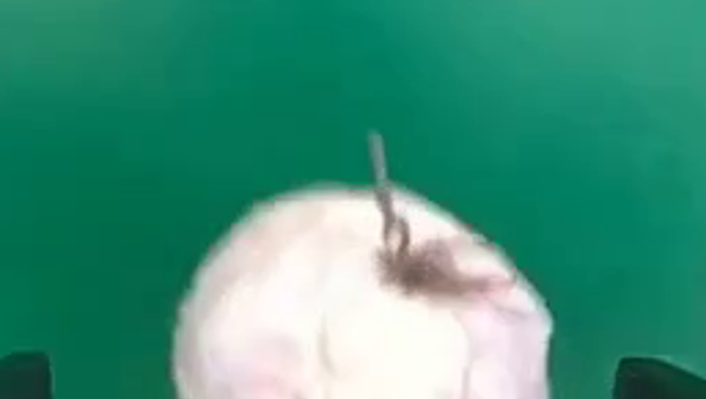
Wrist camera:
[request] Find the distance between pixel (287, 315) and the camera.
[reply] ~10.2 centimetres.
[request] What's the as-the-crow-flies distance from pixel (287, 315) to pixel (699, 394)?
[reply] ~4.5 centimetres.
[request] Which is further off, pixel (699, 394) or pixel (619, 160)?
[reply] Pixel (619, 160).
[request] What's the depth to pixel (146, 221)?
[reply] ~12.9 centimetres.
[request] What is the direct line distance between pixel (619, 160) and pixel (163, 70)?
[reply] ~6.6 centimetres.
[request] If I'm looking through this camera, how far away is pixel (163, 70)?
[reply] ~12.5 centimetres.
